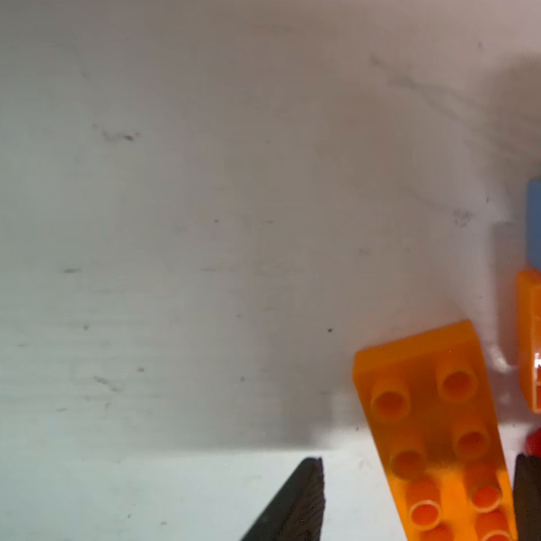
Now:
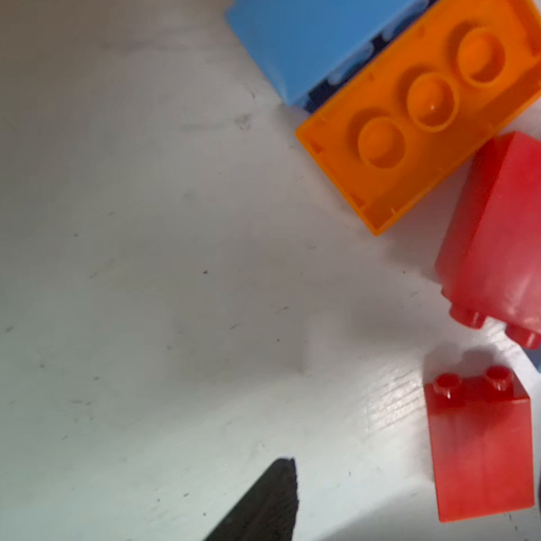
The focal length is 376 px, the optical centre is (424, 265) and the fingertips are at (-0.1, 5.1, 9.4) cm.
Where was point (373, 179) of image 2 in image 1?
out of view
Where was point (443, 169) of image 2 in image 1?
out of view
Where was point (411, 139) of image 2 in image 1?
out of view
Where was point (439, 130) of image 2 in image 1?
out of view
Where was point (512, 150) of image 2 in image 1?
out of view
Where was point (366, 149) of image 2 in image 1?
out of view
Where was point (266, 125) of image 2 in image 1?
[480, 232]
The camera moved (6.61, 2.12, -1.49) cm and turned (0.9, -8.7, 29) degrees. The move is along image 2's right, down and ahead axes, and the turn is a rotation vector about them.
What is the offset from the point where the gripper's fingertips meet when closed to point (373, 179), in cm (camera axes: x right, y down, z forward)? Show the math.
Match in image 1: out of view, so can't triangulate
Estimated depth ≈ 10.1 cm
Right of the camera = (x − centre x) × depth ÷ focal length = (373 − 424) × 10.1 ÷ 376 = -1.4 cm
Down from the camera = (y − centre y) × depth ÷ focal length = (179 − 265) × 10.1 ÷ 376 = -2.3 cm
Offset = (right, down, depth) − fingertips = (-1.4, -2.3, 10.1) − (-0.1, 5.1, 9.4) = (-1.3, -7.4, 0.7) cm
Between the fingers? no
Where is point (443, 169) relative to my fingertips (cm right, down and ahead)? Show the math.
Match in image 1: out of view, so can't triangulate
Estimated depth ≈ 10.1 cm
Right of the camera ≈ 0.5 cm
Down from the camera ≈ -2.4 cm
Offset = (right, down, depth) − fingertips = (0.5, -2.4, 10.1) − (-0.1, 5.1, 9.4) = (0.6, -7.5, 0.7) cm
Between the fingers? no
